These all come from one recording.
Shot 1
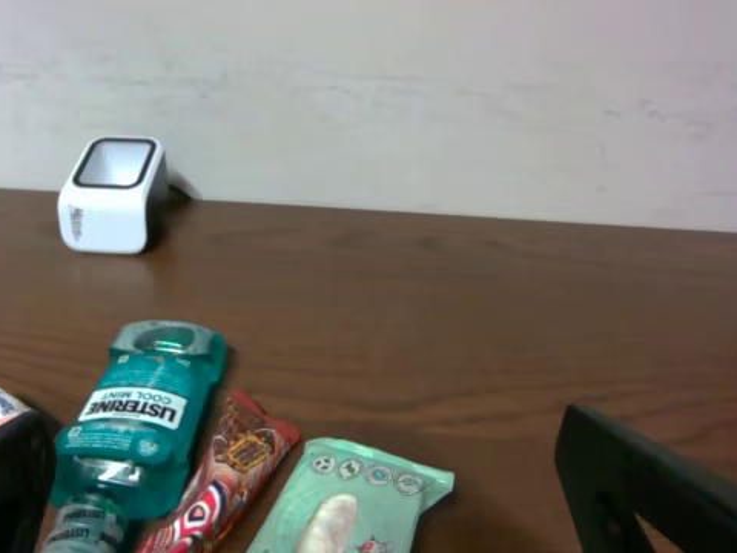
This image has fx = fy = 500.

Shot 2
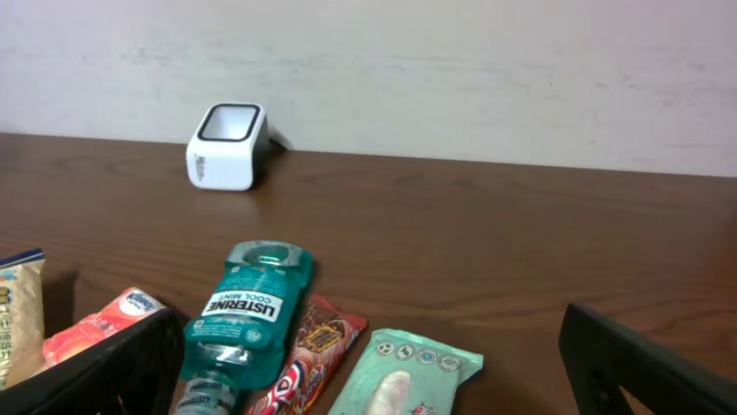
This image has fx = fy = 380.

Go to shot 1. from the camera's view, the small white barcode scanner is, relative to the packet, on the left.
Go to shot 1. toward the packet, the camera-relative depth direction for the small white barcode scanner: closer
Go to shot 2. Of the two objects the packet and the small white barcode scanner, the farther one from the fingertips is the small white barcode scanner.
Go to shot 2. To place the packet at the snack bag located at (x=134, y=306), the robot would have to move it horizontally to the left in the image.
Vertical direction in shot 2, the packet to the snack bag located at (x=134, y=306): up.
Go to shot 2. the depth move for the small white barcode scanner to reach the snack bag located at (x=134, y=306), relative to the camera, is closer
